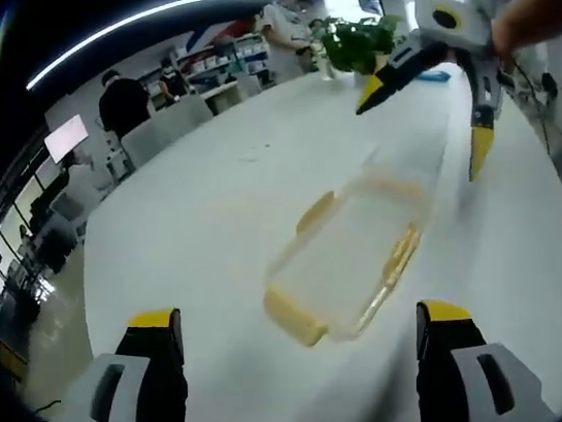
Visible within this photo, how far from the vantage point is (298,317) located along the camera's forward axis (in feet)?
0.538

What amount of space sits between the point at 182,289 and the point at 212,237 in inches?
3.23

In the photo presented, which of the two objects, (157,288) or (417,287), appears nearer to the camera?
(417,287)

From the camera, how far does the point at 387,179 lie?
26.3cm

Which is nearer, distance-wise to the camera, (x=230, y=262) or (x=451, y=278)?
(x=451, y=278)

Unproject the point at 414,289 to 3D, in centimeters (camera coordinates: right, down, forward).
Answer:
(11.1, 6.7, 15.2)

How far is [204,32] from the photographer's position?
381.0cm

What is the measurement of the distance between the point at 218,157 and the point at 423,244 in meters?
0.459

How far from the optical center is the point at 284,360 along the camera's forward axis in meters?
0.146

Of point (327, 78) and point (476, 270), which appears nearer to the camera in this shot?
point (476, 270)

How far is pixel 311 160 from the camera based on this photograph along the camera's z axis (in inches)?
13.77

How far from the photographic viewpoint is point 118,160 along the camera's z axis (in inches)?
71.23

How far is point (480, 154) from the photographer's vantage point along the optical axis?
12.3cm

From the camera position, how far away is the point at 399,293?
0.508 ft

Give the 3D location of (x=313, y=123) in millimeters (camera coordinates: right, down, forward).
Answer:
(74, -203, 474)

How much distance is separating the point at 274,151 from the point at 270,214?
0.183 m

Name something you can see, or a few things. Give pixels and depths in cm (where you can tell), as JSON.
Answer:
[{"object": "white round table", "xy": [220, 238], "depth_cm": 27.8}, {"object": "green plant", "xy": [359, 42], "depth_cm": 53.7}, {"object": "clear plastic food container", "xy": [359, 254]}]

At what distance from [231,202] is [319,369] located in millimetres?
260
